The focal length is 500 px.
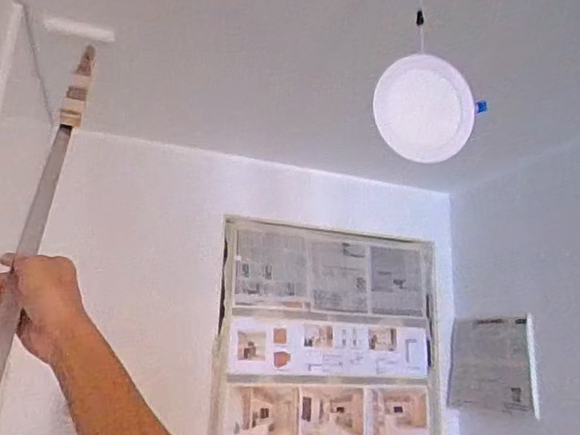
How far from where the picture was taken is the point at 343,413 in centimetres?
211.2

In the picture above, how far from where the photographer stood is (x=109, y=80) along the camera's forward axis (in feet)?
5.63

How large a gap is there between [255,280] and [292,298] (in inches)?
6.84

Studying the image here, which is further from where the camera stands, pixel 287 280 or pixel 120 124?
pixel 287 280

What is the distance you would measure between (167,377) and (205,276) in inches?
16.18

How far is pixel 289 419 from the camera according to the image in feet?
6.58

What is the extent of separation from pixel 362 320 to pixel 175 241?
0.87 meters

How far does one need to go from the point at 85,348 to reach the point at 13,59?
106.7 centimetres

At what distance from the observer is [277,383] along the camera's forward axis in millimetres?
2011

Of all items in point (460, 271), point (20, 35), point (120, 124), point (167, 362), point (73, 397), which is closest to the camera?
point (73, 397)

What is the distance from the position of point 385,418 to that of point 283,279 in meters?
0.77

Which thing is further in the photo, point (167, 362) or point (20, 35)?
point (167, 362)

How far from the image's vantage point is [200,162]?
1.90 metres

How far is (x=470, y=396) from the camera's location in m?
2.22

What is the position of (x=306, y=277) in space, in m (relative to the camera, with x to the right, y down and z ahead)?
(0.070, 0.249, 2.097)

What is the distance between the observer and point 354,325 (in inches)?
86.21

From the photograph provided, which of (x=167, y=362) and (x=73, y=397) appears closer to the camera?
(x=73, y=397)

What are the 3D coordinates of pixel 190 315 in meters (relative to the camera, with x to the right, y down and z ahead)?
(-0.385, 0.380, 1.952)

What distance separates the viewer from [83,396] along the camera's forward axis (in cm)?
38.9

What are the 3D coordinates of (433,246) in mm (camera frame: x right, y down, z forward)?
(666, 133, 2331)

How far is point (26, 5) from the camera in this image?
1214 mm

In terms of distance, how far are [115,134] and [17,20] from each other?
2.015 ft

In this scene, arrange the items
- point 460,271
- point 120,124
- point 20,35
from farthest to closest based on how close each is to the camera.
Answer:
point 460,271
point 120,124
point 20,35
